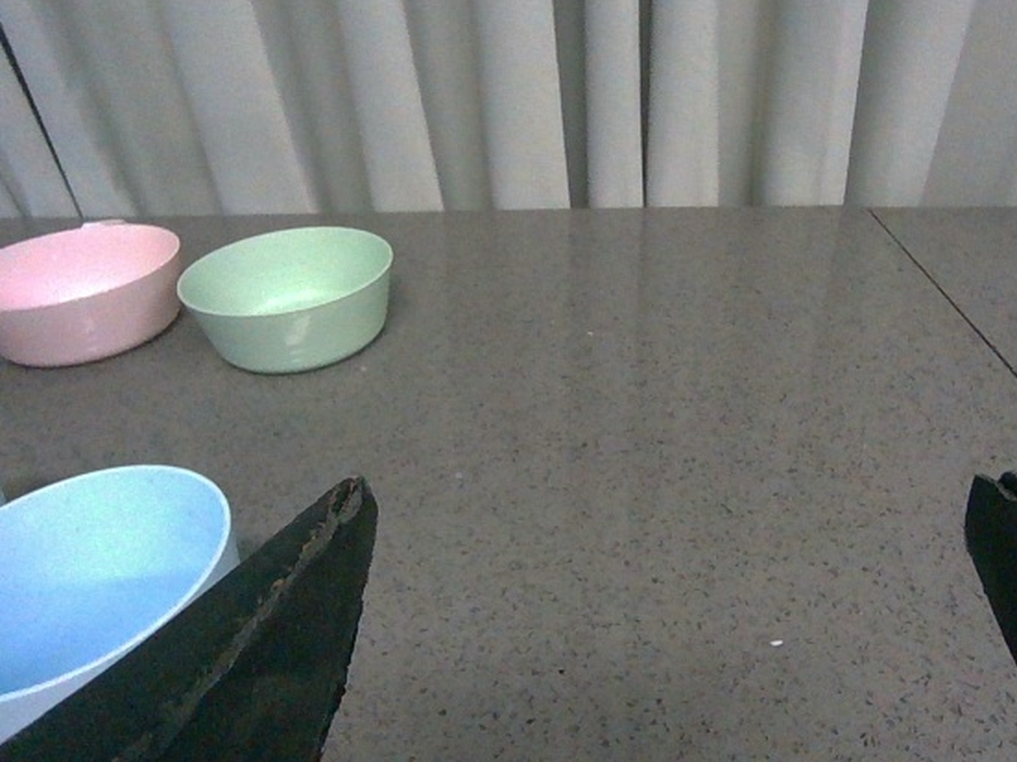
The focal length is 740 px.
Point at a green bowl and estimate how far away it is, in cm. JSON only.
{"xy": [325, 314], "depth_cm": 38.7}
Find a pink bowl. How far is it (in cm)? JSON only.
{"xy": [117, 262], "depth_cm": 48.0}
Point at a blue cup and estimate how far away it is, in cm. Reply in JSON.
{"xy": [107, 550], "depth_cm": 22.3}
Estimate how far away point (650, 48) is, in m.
0.583
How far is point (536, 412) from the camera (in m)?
0.377
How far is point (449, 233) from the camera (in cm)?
58.8
